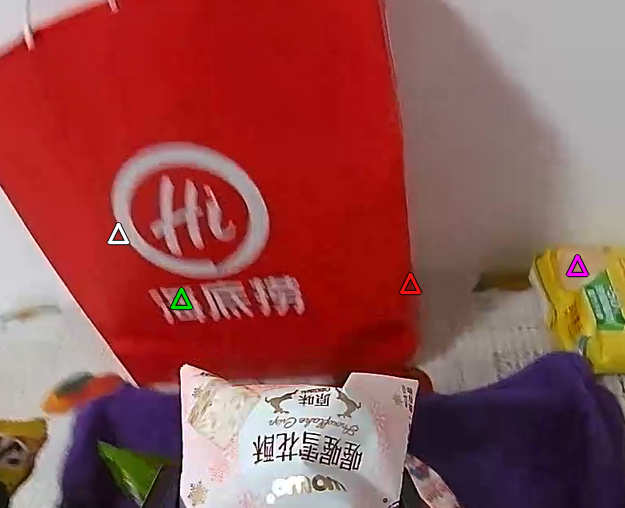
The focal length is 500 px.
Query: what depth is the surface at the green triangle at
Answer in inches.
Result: 11.8 in
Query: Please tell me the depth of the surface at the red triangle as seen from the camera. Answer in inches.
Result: 11.3 in
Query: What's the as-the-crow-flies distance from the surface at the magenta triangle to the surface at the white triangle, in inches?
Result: 12.0 in
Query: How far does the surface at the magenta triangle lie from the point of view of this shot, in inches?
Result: 12.7 in
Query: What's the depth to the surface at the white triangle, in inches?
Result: 10.5 in
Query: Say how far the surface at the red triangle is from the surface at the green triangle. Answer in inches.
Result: 5.4 in
